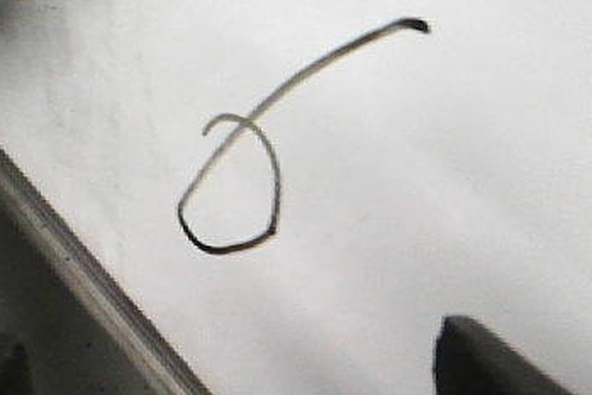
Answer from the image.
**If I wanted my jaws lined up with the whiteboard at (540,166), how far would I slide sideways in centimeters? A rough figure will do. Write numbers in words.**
right by eight centimetres

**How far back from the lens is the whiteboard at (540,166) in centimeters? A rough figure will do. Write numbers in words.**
twenty centimetres

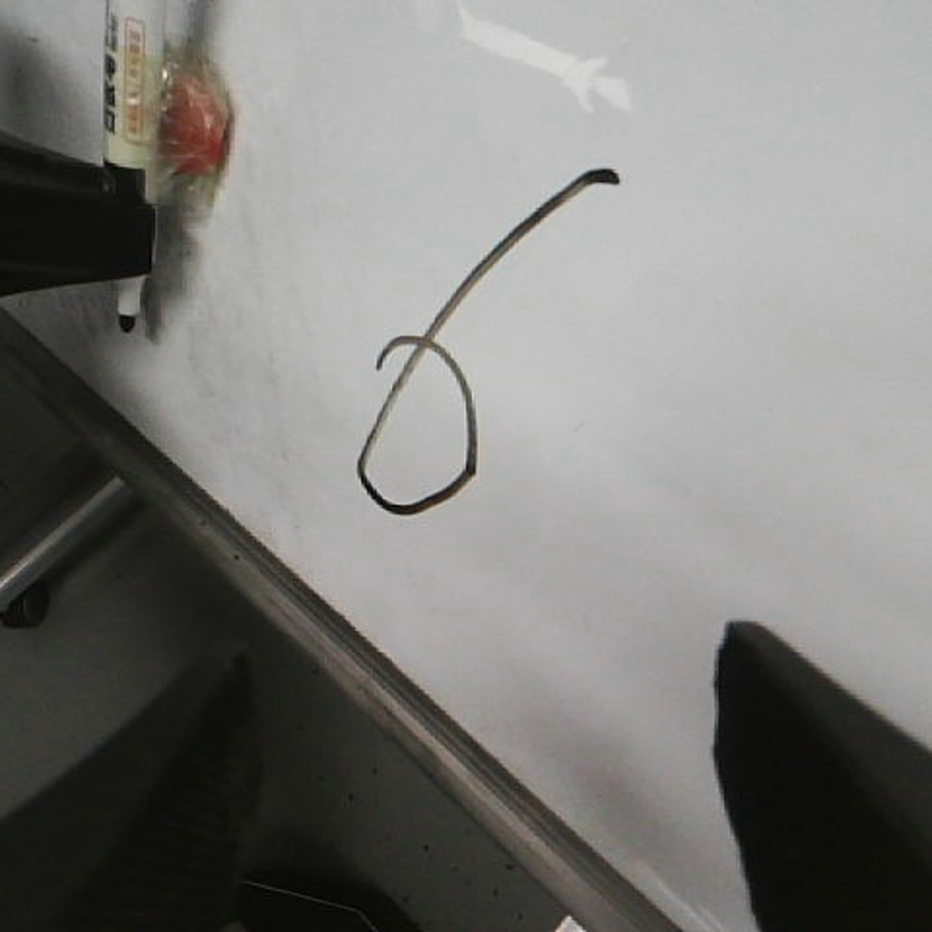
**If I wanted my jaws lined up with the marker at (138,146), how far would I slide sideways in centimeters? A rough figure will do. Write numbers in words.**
left by ten centimetres

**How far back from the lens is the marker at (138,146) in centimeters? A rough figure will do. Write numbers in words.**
twenty-seven centimetres

